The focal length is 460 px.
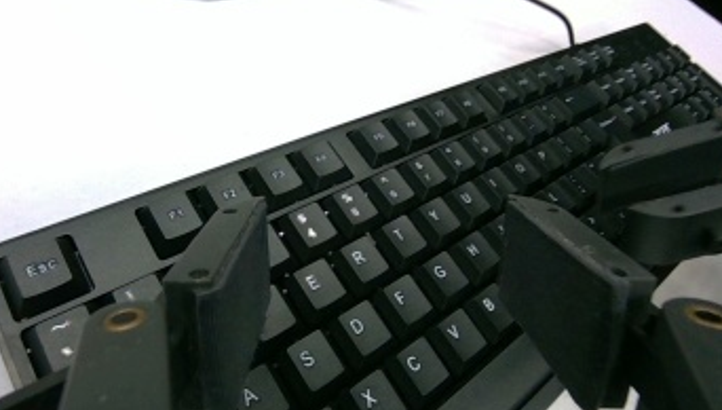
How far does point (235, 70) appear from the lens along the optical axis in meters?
0.216

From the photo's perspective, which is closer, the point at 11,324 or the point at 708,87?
the point at 11,324

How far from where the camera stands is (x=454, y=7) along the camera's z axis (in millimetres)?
313

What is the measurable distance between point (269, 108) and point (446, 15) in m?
0.159

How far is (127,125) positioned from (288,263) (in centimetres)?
9.2

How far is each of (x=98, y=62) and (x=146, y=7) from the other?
46 millimetres

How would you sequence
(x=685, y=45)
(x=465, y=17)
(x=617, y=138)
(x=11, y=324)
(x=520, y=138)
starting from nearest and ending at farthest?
1. (x=11, y=324)
2. (x=520, y=138)
3. (x=617, y=138)
4. (x=465, y=17)
5. (x=685, y=45)

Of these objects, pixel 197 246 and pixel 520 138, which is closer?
pixel 197 246

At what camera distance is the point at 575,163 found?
0.745 ft

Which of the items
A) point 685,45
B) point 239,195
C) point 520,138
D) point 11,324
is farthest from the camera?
point 685,45

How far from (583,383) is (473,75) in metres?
0.228

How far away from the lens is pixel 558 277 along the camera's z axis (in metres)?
0.083

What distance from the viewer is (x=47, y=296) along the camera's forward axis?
4.71 inches

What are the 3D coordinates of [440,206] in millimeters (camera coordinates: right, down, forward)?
(30, 0, 179)

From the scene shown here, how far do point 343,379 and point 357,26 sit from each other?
0.668 feet

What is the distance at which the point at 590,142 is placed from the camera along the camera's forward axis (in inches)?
9.27

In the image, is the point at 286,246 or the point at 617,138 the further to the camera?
the point at 617,138

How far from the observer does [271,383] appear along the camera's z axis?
0.412ft

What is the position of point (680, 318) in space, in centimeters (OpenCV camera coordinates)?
(4.5, 1.6, 6.5)

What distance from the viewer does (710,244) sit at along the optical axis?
13.6cm

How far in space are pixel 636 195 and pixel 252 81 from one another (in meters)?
0.167

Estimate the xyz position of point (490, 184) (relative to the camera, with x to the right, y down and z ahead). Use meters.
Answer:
(0.055, -0.008, 0.194)

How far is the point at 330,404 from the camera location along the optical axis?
13.0 cm
